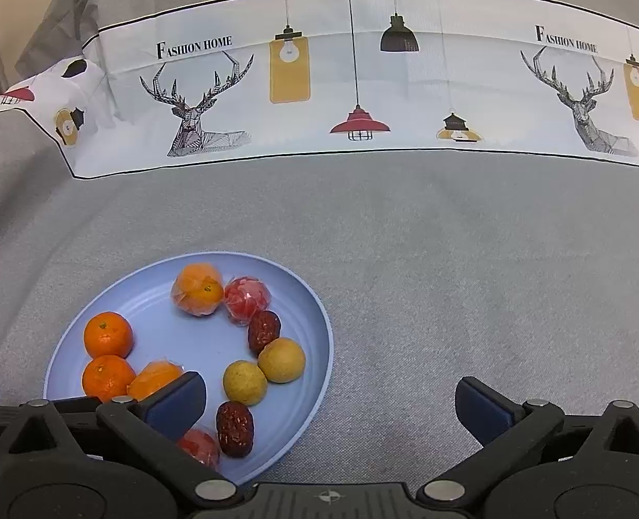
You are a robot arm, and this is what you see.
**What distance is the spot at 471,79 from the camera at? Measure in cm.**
51.4

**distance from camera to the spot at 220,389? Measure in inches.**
9.1

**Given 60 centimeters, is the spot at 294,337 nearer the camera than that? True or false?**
True

